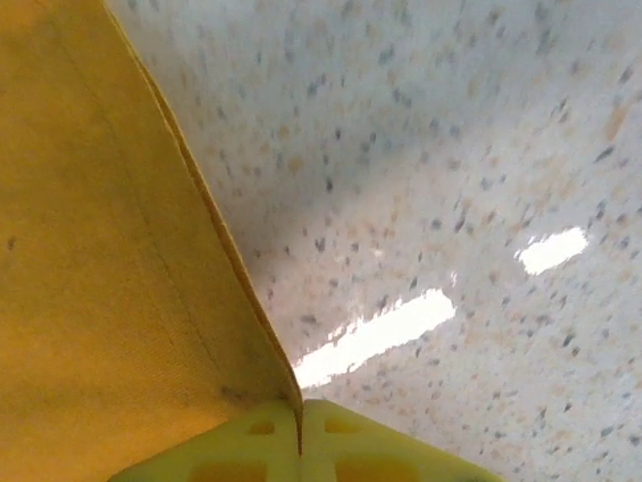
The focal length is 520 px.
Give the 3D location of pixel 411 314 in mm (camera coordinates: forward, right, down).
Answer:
(144, 25, 20)

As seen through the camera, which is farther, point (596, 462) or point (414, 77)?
point (596, 462)

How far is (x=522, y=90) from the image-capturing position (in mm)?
123

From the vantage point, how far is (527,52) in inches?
4.71

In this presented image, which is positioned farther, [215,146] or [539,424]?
[539,424]

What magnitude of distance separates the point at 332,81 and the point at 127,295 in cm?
7.8

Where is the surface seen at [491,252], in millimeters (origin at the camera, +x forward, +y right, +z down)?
(137, 44, 3)

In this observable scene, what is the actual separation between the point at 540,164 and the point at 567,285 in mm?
34

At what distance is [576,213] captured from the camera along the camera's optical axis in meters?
0.132

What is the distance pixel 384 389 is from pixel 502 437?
38mm

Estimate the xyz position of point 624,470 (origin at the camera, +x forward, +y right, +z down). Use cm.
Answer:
(15.8, 9.0, 6.8)

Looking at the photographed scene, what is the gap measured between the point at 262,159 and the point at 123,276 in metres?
0.049

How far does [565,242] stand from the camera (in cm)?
13.5

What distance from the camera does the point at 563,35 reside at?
0.118m

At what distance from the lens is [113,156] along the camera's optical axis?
13.0 centimetres

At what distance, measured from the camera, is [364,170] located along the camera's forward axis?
0.432ft

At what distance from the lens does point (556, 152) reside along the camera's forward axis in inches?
4.99

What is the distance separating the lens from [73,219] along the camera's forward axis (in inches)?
5.32

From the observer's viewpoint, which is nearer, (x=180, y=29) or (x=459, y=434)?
(x=180, y=29)

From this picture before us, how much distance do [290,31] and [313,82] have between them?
1.3cm
